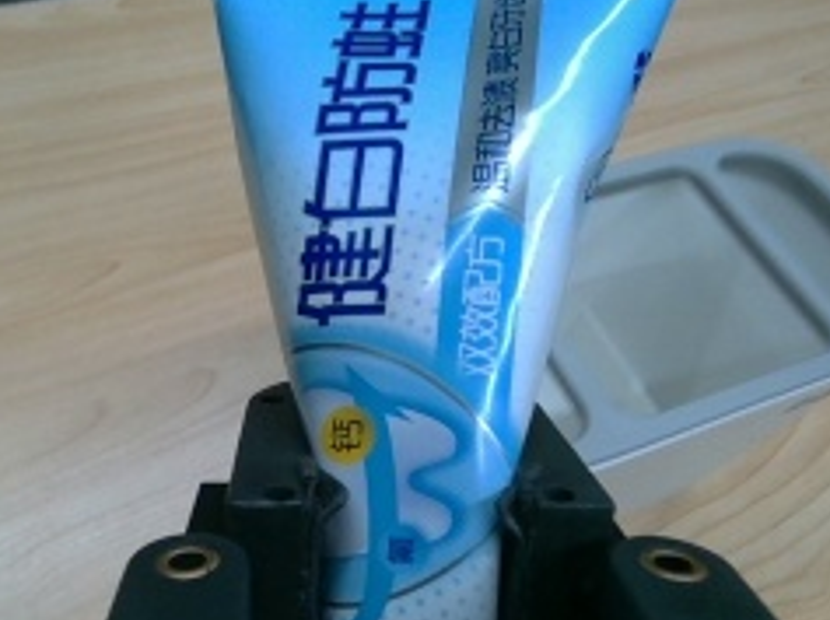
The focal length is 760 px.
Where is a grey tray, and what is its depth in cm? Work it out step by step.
Pixel: (726, 295)
Edge pixels: (623, 163), (779, 413)
Apparent span = √((779 − 623)² + (413 − 163)²) = 295 px
Physical span ≈ 7.7 cm
Distance = focal length × physical span / apparent span = 760 × 7.7 / 295 = 19.8 cm
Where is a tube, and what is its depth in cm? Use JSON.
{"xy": [429, 295], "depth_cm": 8.0}
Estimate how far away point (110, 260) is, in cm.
31.3
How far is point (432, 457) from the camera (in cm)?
8.2
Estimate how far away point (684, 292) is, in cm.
21.5
